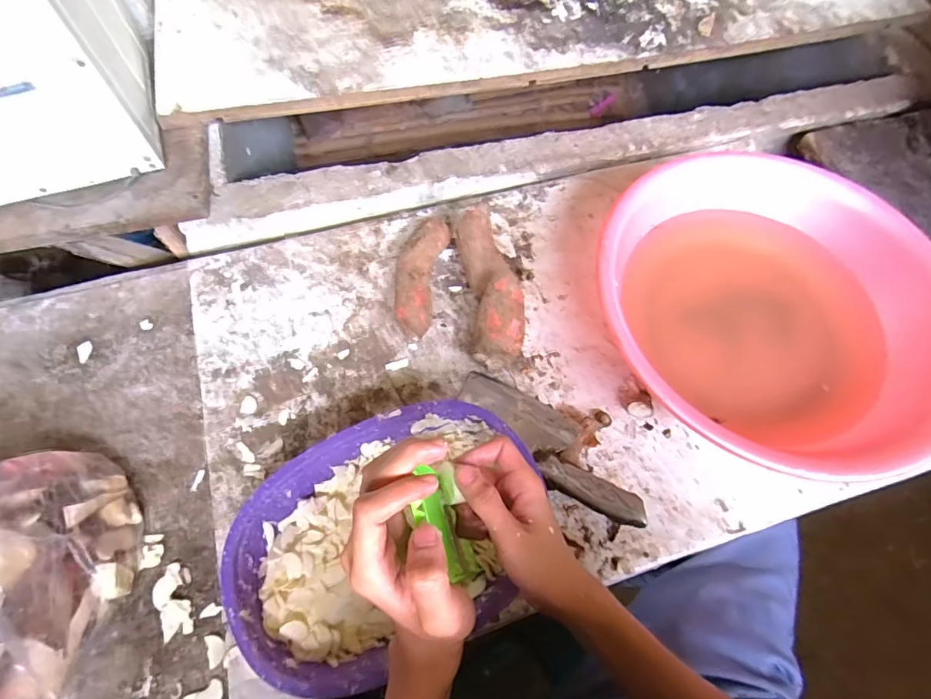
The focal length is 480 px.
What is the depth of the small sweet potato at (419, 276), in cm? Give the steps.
Edge pixels: (439, 215), (409, 336)
Real size ≈ 16.6 cm
Apparent size = sqrt((439 - 409)^2 + (336 - 215)^2) = 125 px
Distance from the camera = focal length * real size / apparent size = 480 * 16.6 / 125 = 63.7 cm
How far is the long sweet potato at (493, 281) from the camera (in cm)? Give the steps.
Edge pixels: (479, 206), (505, 356)
Real size ≈ 19.9 cm
Apparent size = sqrt((505 - 479)^2 + (356 - 206)^2) = 152 px
Distance from the camera = focal length * real size / apparent size = 480 * 19.9 / 152 = 62.8 cm
